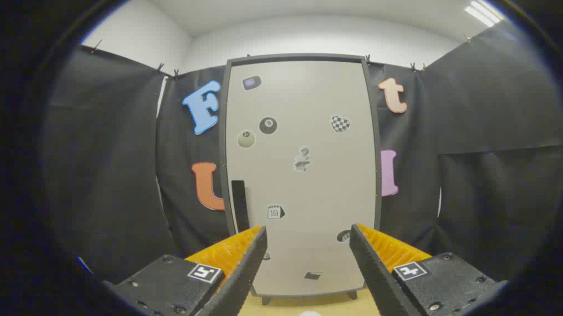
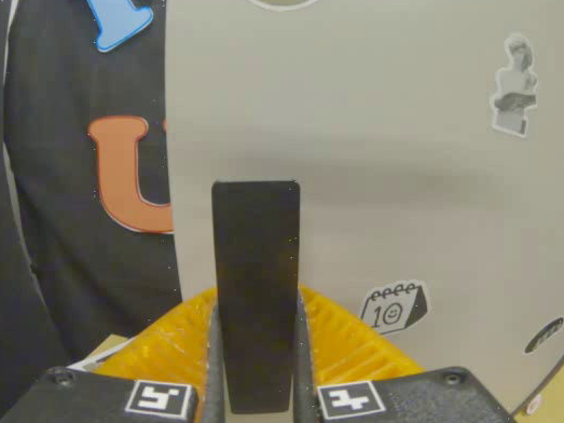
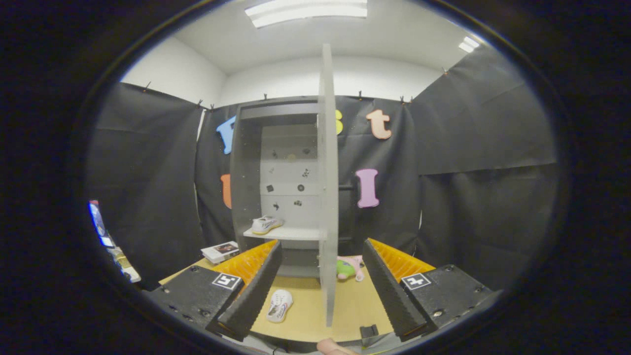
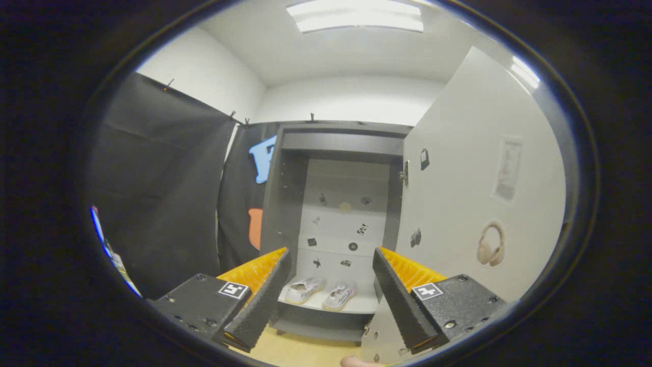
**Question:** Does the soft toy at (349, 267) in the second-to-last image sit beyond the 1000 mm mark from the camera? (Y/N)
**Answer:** N

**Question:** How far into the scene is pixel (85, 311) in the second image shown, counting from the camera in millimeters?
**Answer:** Around 958 mm

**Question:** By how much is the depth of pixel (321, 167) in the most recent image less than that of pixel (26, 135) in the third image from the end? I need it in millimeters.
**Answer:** 116 mm

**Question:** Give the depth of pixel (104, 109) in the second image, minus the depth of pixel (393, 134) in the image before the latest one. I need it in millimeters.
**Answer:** -235 mm

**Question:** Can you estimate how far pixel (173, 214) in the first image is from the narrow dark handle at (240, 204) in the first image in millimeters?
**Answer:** Around 1002 mm

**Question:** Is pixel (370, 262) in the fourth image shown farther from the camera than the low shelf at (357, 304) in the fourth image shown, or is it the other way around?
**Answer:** Pixel (370, 262) in the fourth image shown

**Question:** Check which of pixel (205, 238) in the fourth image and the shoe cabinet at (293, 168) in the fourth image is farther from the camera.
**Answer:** Pixel (205, 238) in the fourth image

